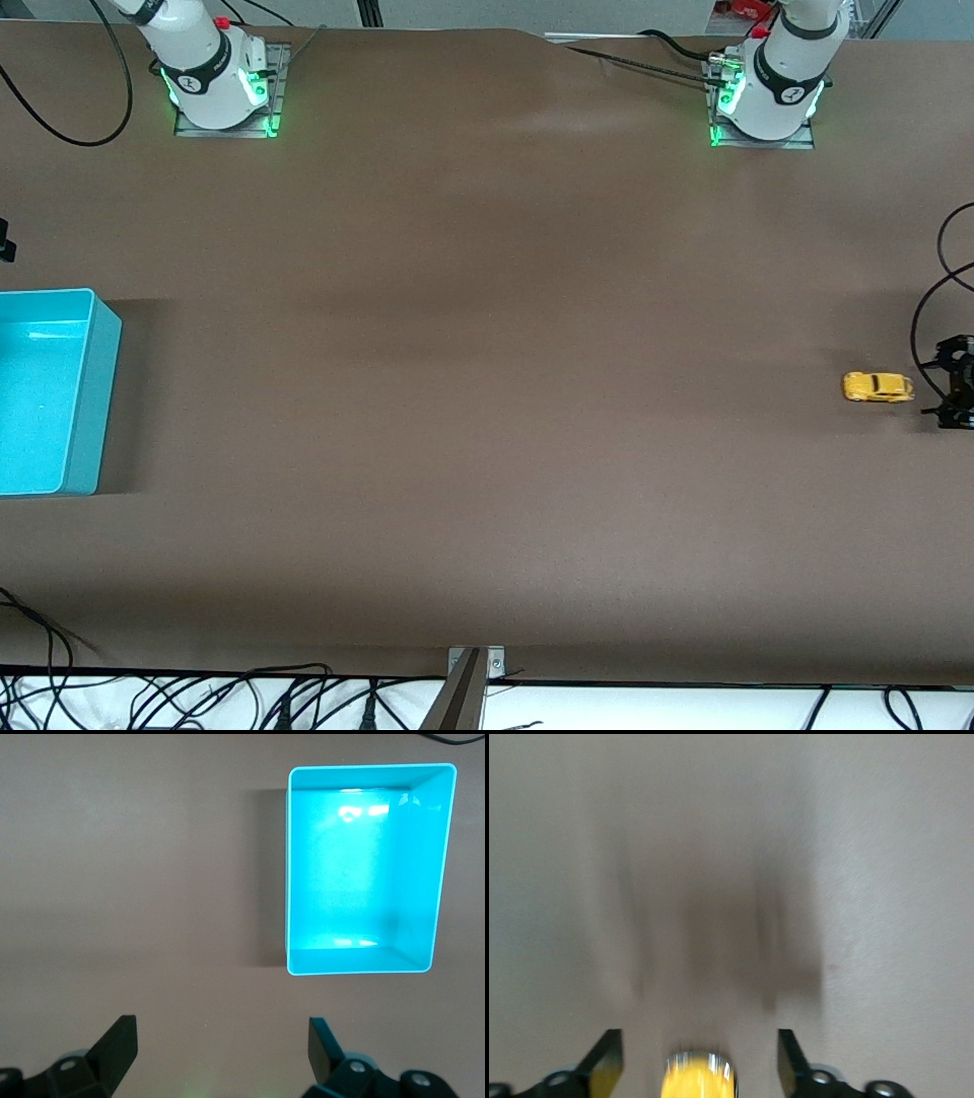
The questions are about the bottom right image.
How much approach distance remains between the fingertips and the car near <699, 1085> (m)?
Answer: Estimated 0.012 meters.
